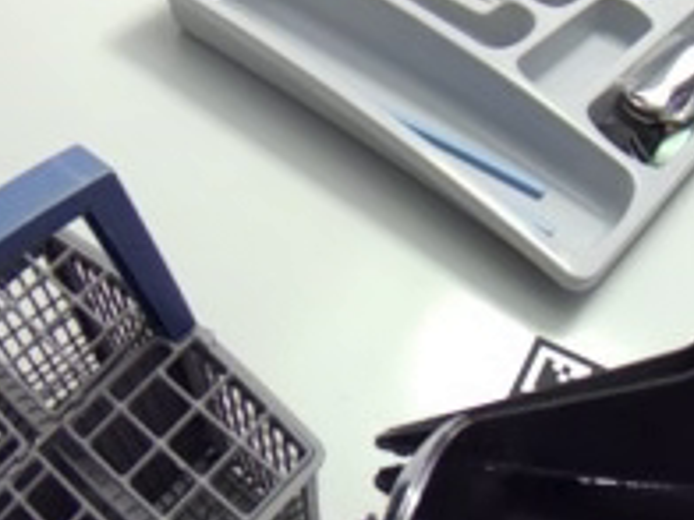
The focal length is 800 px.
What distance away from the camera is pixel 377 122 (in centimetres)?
42.5

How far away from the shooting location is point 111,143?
1.586 ft

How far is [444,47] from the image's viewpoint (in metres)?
0.47

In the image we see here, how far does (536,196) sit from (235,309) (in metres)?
0.18

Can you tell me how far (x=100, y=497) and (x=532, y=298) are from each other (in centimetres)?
26.1

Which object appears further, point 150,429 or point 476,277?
point 476,277

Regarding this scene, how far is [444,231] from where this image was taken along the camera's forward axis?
44.2cm

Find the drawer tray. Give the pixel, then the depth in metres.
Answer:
(313, 22), 0.540 metres

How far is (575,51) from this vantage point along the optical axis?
0.51 metres

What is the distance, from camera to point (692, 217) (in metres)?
0.45

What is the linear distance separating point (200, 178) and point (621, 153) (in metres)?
0.24

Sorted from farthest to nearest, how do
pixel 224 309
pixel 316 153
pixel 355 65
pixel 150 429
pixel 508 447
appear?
pixel 355 65 → pixel 316 153 → pixel 224 309 → pixel 150 429 → pixel 508 447

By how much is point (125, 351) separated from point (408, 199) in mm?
231

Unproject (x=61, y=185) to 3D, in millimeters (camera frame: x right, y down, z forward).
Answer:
(-71, -19, 190)

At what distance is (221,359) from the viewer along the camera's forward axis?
261 millimetres

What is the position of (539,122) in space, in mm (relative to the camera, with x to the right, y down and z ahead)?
(111, -81, 452)

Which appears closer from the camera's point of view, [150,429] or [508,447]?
[508,447]

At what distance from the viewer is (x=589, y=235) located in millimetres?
441
